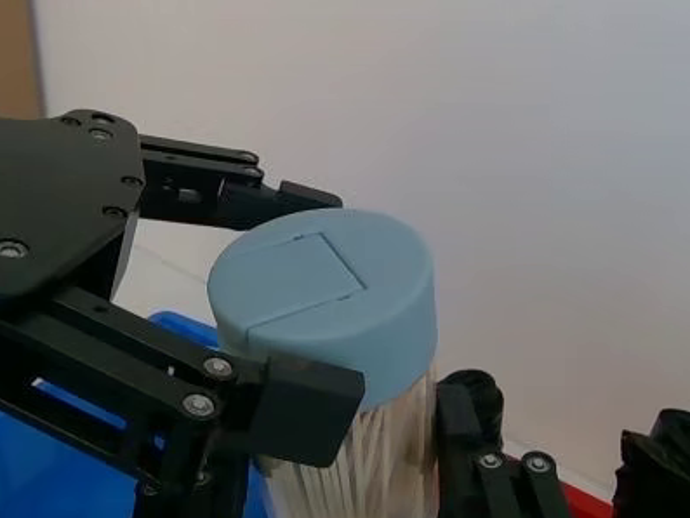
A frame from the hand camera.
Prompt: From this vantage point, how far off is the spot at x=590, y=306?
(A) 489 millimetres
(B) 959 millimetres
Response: A

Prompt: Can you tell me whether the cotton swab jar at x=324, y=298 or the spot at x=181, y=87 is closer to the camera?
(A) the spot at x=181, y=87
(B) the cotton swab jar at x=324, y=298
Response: B

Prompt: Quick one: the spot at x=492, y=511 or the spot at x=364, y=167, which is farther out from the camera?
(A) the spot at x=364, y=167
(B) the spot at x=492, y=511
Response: A

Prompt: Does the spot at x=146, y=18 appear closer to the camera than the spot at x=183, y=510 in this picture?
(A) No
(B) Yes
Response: A

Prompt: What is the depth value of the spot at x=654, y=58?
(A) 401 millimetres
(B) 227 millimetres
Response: A

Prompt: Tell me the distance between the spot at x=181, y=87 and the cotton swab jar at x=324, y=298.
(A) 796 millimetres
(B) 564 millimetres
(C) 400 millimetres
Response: B

